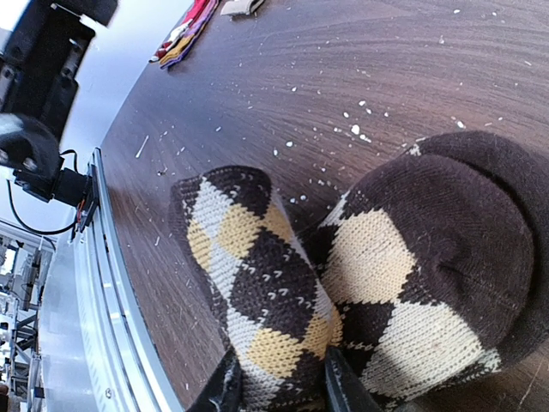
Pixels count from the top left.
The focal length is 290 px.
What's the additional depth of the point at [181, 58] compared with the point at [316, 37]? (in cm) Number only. 19.1
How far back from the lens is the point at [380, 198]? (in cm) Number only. 9.2
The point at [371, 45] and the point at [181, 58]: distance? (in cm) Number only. 32.1
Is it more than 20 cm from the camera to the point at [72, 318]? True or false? true
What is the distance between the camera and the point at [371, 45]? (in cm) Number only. 14.3
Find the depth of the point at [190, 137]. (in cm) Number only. 24.4
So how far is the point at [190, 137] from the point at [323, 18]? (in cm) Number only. 14.9
